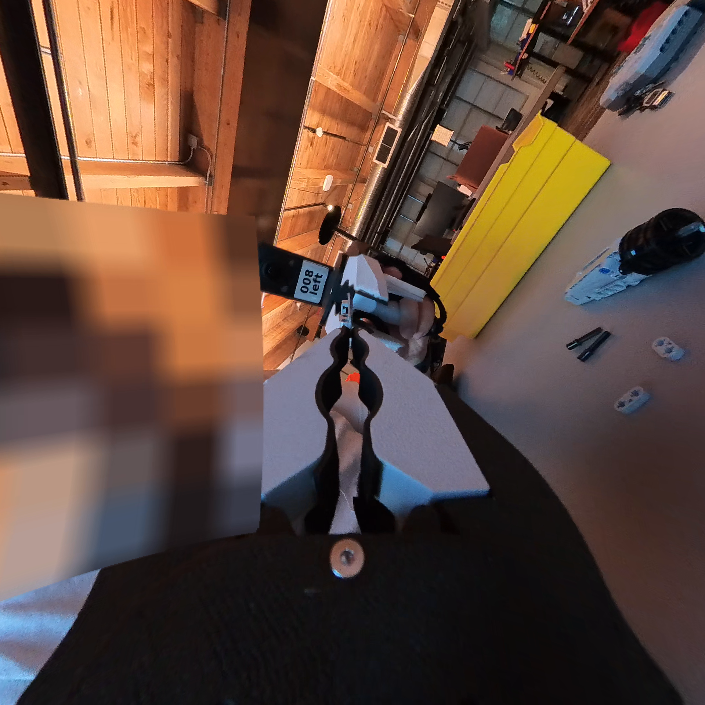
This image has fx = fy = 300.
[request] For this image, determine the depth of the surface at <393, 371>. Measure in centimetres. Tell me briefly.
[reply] Looks like 10.1 centimetres.
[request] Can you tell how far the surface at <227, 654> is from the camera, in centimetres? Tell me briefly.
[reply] 4.0 centimetres from the camera.
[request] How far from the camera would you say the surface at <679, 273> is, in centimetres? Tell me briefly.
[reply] Close to 16.6 centimetres.
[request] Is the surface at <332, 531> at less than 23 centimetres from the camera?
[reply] no
